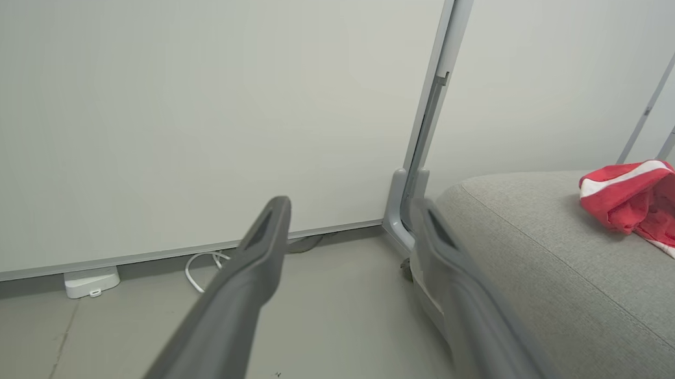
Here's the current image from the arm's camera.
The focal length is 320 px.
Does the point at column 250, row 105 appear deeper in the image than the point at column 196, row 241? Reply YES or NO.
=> NO
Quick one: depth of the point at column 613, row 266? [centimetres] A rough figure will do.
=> roughly 36 cm
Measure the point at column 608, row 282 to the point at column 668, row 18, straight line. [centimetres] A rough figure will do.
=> roughly 121 cm
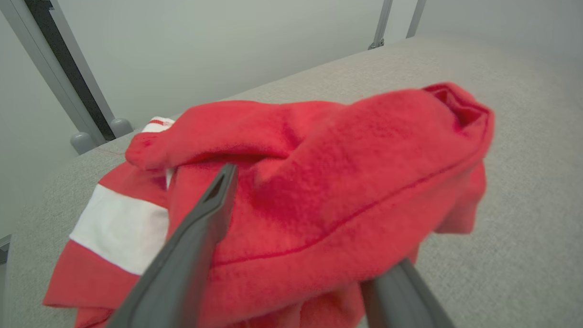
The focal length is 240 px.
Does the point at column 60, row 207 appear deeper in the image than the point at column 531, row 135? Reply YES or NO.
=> NO
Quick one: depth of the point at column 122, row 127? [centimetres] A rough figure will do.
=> roughly 51 cm
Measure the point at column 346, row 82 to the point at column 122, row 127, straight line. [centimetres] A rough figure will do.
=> roughly 49 cm
